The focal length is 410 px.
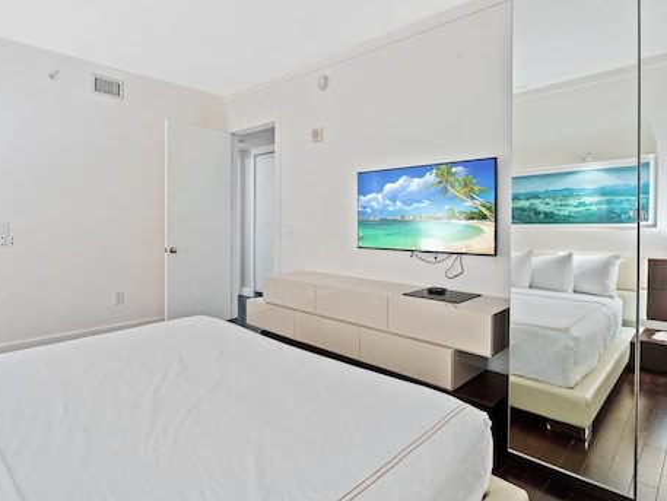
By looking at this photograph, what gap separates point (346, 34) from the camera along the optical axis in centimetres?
307

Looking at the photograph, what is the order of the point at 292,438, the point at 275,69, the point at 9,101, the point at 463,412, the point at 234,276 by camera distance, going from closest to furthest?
1. the point at 292,438
2. the point at 463,412
3. the point at 9,101
4. the point at 275,69
5. the point at 234,276

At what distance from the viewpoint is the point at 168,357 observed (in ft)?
5.54

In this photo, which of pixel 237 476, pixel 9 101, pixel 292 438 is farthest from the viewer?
pixel 9 101

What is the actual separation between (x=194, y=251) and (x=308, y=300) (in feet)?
4.97

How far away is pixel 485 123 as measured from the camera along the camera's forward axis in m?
2.72

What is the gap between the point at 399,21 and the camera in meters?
2.92

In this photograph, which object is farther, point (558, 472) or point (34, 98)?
point (34, 98)

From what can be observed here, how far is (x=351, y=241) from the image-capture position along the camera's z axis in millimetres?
3488

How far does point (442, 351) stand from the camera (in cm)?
249

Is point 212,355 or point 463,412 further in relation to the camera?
point 212,355

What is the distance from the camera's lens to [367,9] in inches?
107

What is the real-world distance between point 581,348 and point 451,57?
1968 millimetres

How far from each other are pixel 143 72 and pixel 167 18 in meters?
1.17

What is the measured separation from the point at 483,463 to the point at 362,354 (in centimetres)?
159

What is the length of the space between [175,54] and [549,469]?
380 centimetres

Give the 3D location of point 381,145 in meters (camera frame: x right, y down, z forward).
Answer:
(0.36, -0.83, 3.24)

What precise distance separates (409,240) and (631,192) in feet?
4.50

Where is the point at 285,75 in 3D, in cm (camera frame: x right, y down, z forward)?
(-47, -167, 383)

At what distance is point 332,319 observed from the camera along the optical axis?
10.00 ft

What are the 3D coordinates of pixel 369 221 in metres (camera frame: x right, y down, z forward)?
(0.28, -0.24, 3.29)

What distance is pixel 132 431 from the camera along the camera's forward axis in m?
1.11
